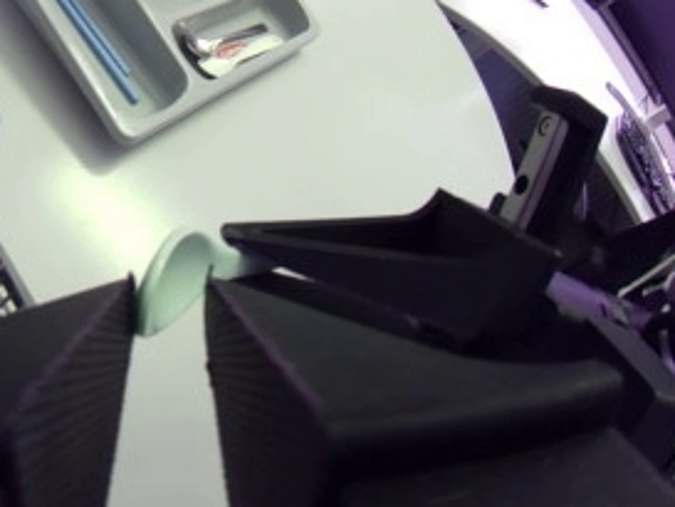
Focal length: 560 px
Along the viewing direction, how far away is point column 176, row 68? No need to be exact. Point column 176, row 68 sits 40 cm from the camera.
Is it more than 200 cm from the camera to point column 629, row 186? No.
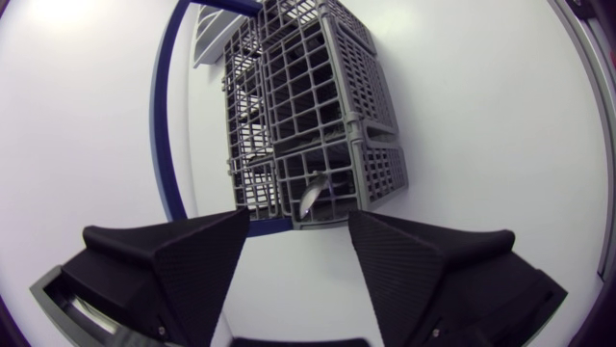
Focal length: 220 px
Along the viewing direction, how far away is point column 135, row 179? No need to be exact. Point column 135, row 179 sits 50 cm from the camera.
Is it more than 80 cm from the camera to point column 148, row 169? No.
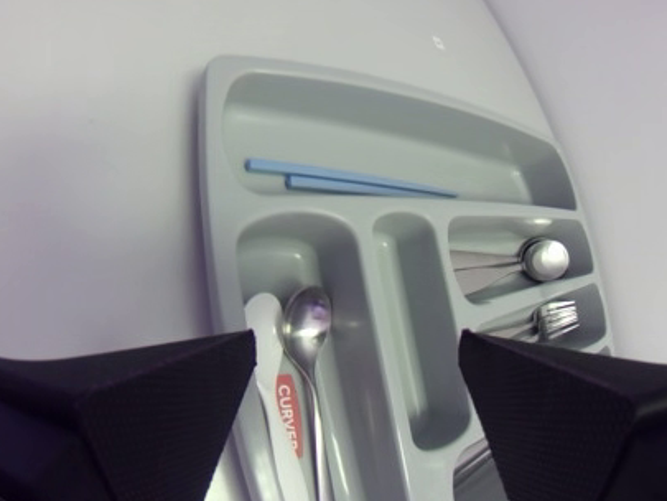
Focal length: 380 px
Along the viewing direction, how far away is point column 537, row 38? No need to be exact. Point column 537, row 38 sits 51 cm from the camera.
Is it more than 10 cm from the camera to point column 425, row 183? Yes.
